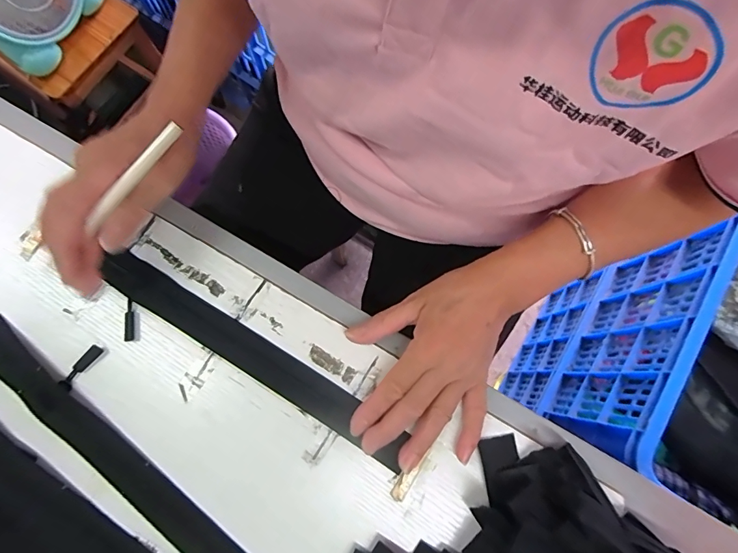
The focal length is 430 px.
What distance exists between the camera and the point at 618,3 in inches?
6.63

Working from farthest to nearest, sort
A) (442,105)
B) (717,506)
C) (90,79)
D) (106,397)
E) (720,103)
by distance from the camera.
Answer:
1. (90,79)
2. (717,506)
3. (106,397)
4. (442,105)
5. (720,103)

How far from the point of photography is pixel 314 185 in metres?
0.524

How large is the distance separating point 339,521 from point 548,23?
1.131 feet

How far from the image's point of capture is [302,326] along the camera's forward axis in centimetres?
35.4

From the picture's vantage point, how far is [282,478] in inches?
12.94

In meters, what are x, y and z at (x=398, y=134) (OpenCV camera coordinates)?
(0.021, -0.100, 0.301)

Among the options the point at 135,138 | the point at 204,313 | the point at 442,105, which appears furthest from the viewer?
the point at 204,313

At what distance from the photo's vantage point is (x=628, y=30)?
17.3 cm

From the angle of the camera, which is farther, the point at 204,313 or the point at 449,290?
the point at 204,313

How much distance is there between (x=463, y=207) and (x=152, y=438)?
0.305 metres

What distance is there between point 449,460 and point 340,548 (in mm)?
105

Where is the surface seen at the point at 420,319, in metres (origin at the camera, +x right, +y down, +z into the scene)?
(0.041, 0.034, 0.337)

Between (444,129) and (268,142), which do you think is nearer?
(444,129)

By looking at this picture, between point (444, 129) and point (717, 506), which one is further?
point (717, 506)

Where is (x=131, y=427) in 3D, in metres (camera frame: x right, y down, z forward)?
(-0.185, 0.117, 0.331)

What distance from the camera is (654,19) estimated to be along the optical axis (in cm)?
16.6

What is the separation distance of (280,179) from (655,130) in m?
0.390

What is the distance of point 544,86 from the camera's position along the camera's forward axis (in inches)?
8.14

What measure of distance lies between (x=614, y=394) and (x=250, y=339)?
1.660ft

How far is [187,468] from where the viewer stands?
1.069 ft

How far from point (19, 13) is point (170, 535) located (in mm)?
808

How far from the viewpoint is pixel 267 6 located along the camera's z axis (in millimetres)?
260
